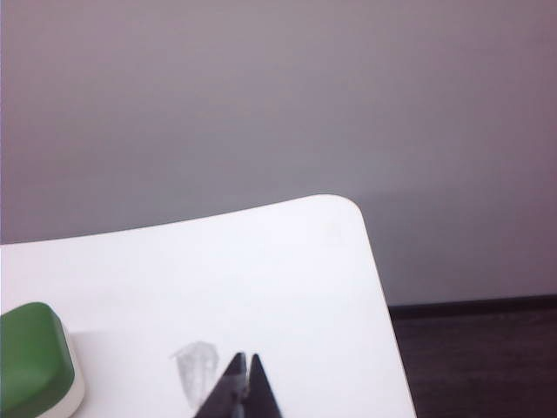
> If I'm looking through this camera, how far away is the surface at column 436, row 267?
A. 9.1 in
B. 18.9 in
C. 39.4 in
C.
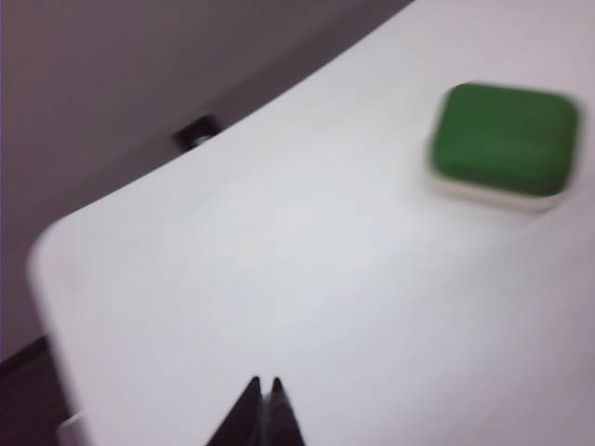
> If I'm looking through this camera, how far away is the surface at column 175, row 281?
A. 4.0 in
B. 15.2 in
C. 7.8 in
B.
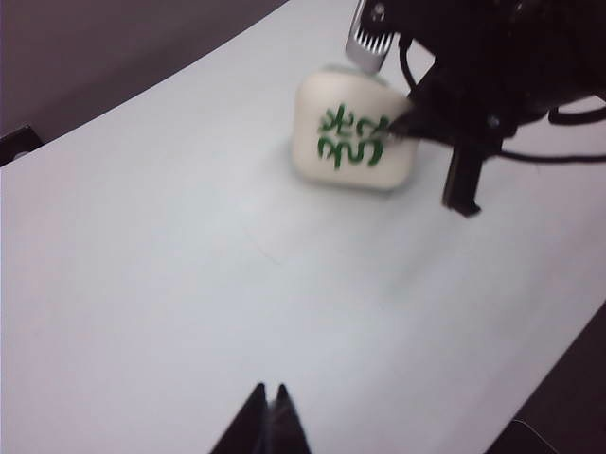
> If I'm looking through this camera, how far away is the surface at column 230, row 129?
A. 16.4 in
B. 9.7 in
A.
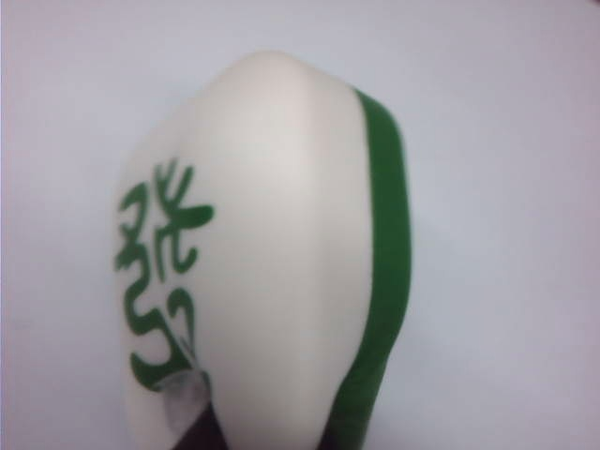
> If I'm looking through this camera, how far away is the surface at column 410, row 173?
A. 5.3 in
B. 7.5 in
B.
